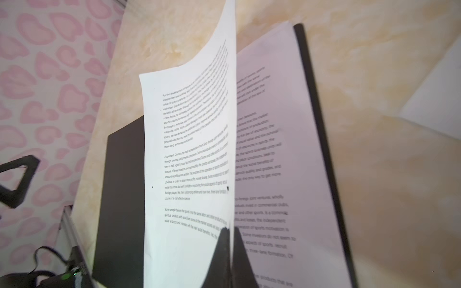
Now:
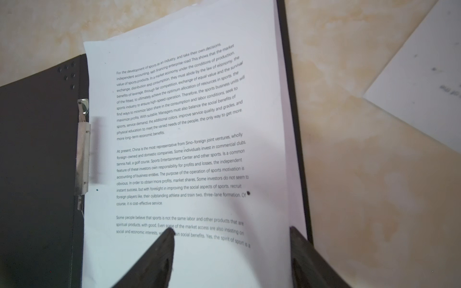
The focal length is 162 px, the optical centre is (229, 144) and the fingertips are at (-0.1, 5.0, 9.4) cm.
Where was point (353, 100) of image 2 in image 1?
[386, 119]
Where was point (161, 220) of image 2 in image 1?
[189, 214]
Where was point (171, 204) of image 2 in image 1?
[194, 200]
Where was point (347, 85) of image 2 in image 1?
[378, 105]
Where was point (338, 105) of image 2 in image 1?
[371, 125]
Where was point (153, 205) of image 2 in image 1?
[185, 200]
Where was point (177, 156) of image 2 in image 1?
[198, 157]
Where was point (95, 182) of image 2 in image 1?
[151, 181]
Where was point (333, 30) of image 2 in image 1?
[358, 55]
